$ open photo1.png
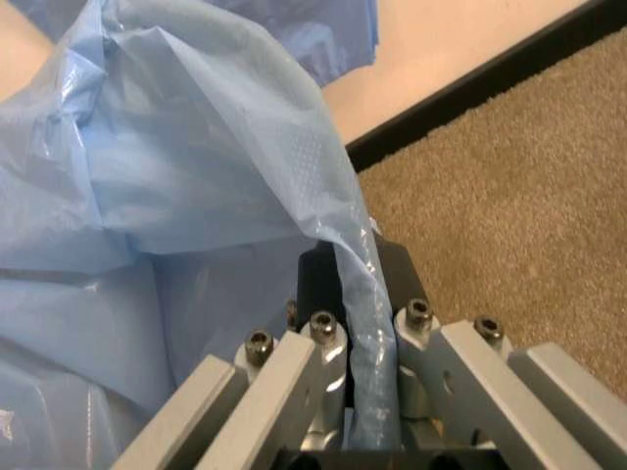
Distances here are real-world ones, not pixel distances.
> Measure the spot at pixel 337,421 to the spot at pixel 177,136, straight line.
about 97 mm
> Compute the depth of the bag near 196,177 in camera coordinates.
about 128 mm
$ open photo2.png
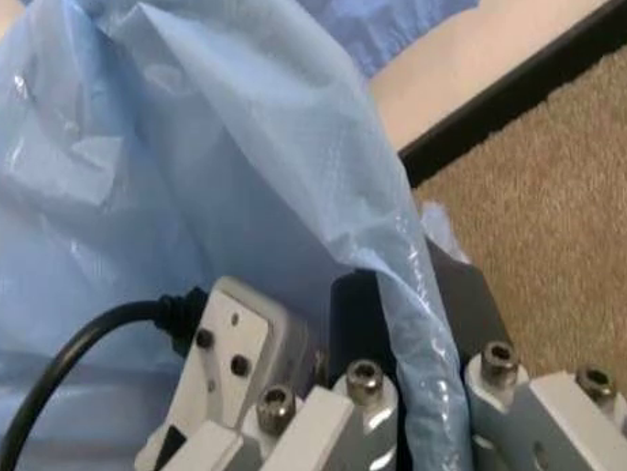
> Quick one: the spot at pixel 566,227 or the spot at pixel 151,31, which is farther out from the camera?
the spot at pixel 566,227
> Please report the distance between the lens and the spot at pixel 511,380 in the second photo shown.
about 84 mm
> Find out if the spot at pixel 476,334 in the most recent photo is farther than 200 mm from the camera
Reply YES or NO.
NO
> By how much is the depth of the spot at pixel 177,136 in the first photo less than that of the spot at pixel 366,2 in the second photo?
239 mm
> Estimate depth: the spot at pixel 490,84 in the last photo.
about 479 mm
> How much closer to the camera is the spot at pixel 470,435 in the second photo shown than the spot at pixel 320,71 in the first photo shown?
273 mm
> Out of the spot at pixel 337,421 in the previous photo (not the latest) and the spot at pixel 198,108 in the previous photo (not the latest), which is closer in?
the spot at pixel 337,421 in the previous photo (not the latest)
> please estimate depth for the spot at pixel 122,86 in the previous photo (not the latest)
about 122 mm
